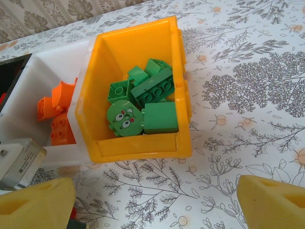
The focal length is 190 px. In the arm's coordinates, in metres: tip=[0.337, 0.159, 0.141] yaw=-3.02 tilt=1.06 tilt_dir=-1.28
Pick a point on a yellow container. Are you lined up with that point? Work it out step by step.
Yellow container: at (138, 145)
Going straight down, the gripper lands at: (191, 213)
Offset right in the image: about -0.043 m
Offset up in the image: about 0.065 m
Image right, in the arm's axes = (cos(yaw), sin(yaw)) = (cos(-3.02), sin(-3.02)) = (-0.993, -0.121)
Image up, in the arm's axes = (-sin(yaw), cos(yaw)) = (0.121, -0.993)
Move = offset right * image right + offset up * image up = -0.043 * (-0.993, -0.121) + 0.065 * (0.121, -0.993) = (0.051, -0.059) m
Target = tip + move = (0.337, 0.159) + (0.051, -0.059) = (0.388, 0.100) m
Distance to move = sqrt(0.051^2 + (-0.059)^2) = 0.078 m
Lined up (within 0.02 m)? 0.078 >= 0.02, so no
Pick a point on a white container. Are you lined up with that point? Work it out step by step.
White container: at (57, 57)
Going straight down, the gripper lands at: (191, 213)
Offset right in the image: about -0.176 m
Offset up in the image: about 0.224 m
Image right, in the arm's axes = (cos(yaw), sin(yaw)) = (cos(-3.02), sin(-3.02)) = (-0.993, -0.121)
Image up, in the arm's axes = (-sin(yaw), cos(yaw)) = (0.121, -0.993)
Move = offset right * image right + offset up * image up = -0.176 * (-0.993, -0.121) + 0.224 * (0.121, -0.993) = (0.202, -0.201) m
Target = tip + move = (0.337, 0.159) + (0.202, -0.201) = (0.539, -0.042) m
Distance to move = sqrt(0.202^2 + (-0.201)^2) = 0.285 m
Lined up (within 0.02 m)? 0.285 >= 0.02, so no
